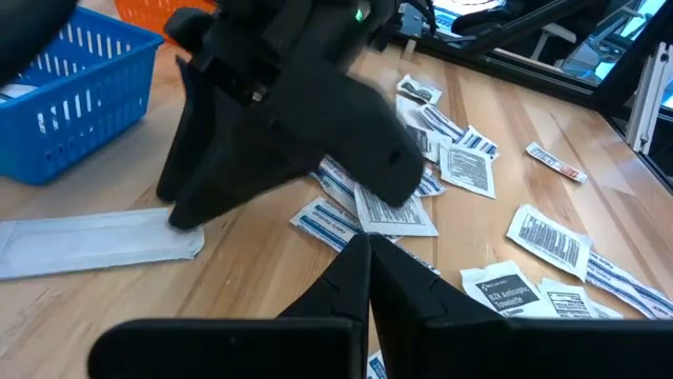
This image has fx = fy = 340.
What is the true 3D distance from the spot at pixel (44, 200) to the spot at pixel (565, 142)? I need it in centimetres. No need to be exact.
The spot at pixel (565, 142) lies at a distance from the spot at pixel (44, 200) of about 48 centimetres.

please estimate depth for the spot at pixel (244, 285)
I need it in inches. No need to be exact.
Seen from the camera, the spot at pixel (244, 285) lies at a depth of 7 inches.

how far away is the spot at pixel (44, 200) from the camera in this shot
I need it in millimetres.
The range from the camera to the spot at pixel (44, 200) is 177 millimetres.

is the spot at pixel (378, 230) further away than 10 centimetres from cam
yes

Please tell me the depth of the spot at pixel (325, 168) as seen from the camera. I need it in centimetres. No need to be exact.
The spot at pixel (325, 168) appears at a camera distance of 25 centimetres.

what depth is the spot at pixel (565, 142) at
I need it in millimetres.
The range from the camera to the spot at pixel (565, 142) is 400 millimetres.

